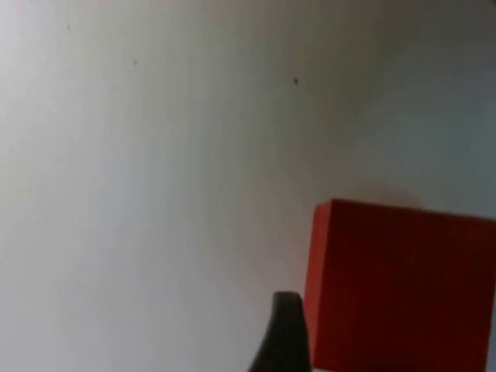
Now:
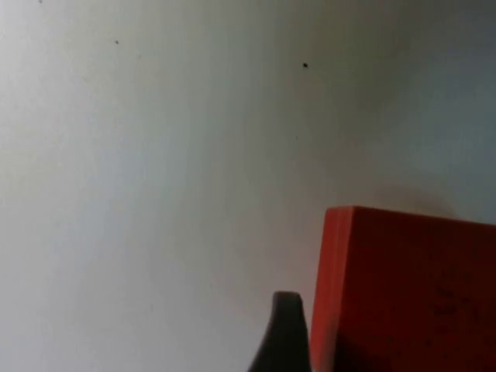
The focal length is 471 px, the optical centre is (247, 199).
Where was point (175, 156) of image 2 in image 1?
[180, 161]
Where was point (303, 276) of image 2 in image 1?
[295, 267]
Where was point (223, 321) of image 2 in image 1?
[224, 307]
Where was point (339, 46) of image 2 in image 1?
[325, 62]
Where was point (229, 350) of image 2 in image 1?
[229, 334]
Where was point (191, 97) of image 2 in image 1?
[195, 108]
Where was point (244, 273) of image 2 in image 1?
[242, 264]
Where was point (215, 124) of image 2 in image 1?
[216, 132]
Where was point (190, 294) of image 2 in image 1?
[194, 284]
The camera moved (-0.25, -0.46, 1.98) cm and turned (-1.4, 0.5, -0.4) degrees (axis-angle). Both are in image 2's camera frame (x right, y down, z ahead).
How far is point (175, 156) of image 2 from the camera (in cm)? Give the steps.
In image 1: (180, 161)
Lens distortion: small
With the camera's turn undone = (180, 161) rotated by (1.4, -0.5, 0.4) degrees = (176, 149)
Parallax in y = 149 - 156 = -7 px, too small to triangulate
Depth by eye ≈ 16.6 cm
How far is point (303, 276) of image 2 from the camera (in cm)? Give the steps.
In image 1: (295, 267)
Lens distortion: small
With the camera's turn undone = (295, 267) rotated by (1.4, -0.5, 0.4) degrees = (290, 256)
Parallax in y = 256 - 276 = -20 px
Pixels from centre = 256 - 199 = 57 px
Depth = (focal length · move down - pixels from centre · move ahead) / parallax = (471 · (-0.46) - 57 · 1.98) / (-20) = (-216.66 - 112.86) / (-20) = -329.52 / (-20) = 16.5 cm
